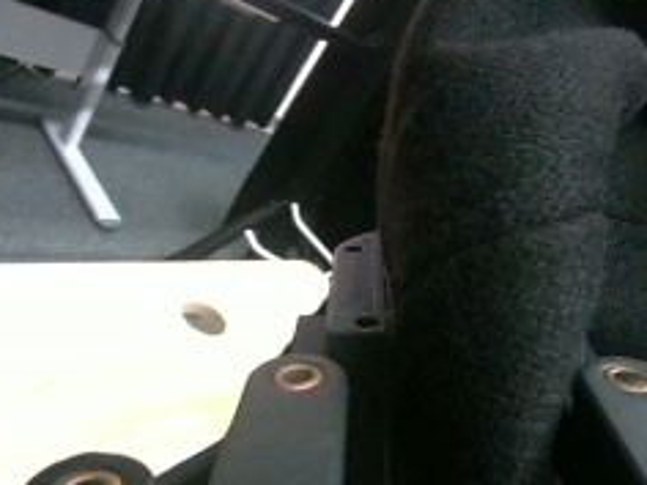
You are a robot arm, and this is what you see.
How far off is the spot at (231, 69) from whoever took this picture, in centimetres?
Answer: 251.6 cm.
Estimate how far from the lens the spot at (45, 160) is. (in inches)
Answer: 69.7 in.
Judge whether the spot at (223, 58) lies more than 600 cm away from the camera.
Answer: No.
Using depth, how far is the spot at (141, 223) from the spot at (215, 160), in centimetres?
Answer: 67.3 cm.
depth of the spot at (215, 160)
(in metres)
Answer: 2.379 m.
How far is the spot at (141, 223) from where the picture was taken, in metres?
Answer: 1.769 m.
